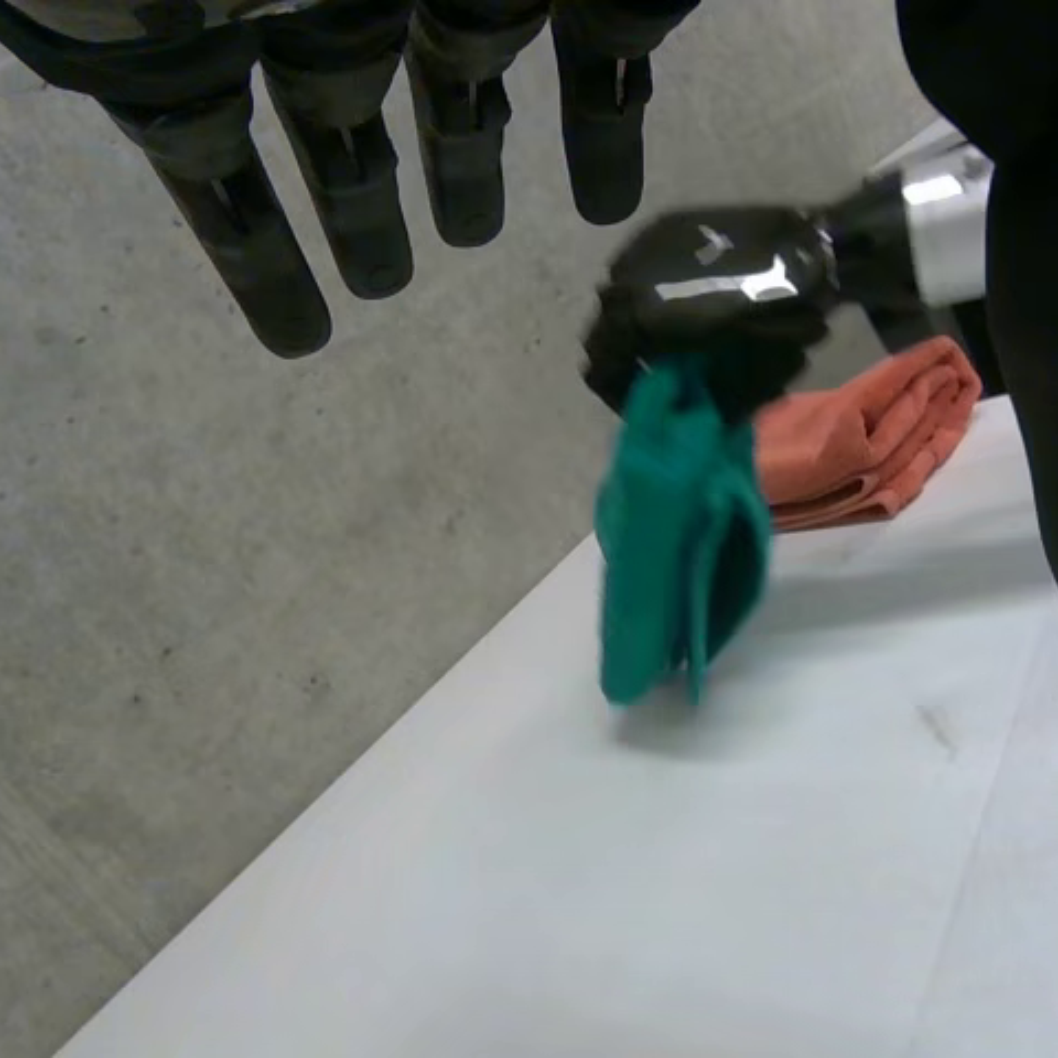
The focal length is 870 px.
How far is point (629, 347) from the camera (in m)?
0.41
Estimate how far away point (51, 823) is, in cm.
57.6
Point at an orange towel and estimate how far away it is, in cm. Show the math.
Location: (845, 452)
Edges: (849, 381), (900, 510)
Apparent size = √((900 - 849)² + (510 - 381)²) = 139 px
Actual size ≈ 10.7 cm
Distance from the camera = focal length · actual size / apparent size = 870 · 10.7 / 139 = 67.0 cm
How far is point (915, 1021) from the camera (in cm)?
28.9
